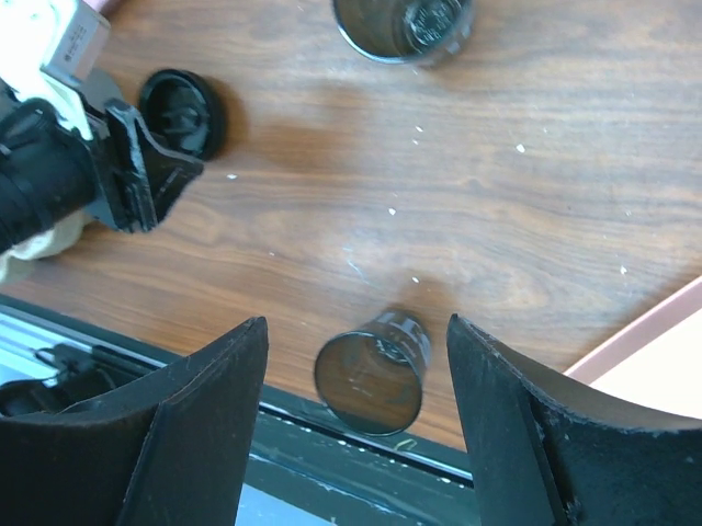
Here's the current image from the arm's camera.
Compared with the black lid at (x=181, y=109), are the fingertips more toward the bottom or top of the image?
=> bottom
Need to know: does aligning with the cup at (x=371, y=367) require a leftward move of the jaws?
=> no
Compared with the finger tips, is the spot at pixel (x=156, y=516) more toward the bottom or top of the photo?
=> bottom
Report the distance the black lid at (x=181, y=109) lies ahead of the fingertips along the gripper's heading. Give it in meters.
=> 0.309m
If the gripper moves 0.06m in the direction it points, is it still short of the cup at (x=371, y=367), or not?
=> yes
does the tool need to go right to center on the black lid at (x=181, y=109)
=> no
